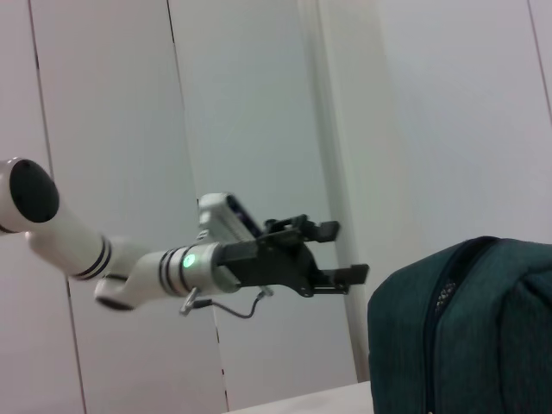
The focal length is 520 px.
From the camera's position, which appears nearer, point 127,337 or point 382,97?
point 382,97

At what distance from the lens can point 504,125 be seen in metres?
0.759

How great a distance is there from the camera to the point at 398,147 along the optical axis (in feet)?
3.465

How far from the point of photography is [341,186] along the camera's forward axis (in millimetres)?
1376

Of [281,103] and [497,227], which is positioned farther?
[281,103]

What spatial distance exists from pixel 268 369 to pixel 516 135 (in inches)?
36.92

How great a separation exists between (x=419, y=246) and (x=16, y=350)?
1069 mm

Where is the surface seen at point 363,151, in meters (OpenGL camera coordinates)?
(0.190, 0.134, -1.215)

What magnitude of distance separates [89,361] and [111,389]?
0.095 meters

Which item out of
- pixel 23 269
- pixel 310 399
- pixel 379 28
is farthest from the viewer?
pixel 23 269

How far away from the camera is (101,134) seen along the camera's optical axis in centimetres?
142.5

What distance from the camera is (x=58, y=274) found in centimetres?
140.4

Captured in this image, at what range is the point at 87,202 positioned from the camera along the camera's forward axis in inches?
55.77

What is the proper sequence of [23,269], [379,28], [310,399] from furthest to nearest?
[23,269], [379,28], [310,399]

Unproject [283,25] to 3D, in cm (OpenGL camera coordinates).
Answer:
(0.4, 49.6, -141.7)

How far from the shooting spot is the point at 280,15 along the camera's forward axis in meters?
1.418

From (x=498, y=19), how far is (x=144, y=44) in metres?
0.991

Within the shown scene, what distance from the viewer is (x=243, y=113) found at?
1.427 meters

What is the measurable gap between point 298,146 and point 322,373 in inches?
24.33

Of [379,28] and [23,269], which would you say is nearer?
[379,28]

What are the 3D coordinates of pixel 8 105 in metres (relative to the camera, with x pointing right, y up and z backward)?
(-0.724, 0.274, -1.395)

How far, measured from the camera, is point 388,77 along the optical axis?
104.8cm

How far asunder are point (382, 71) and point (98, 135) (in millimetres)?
789
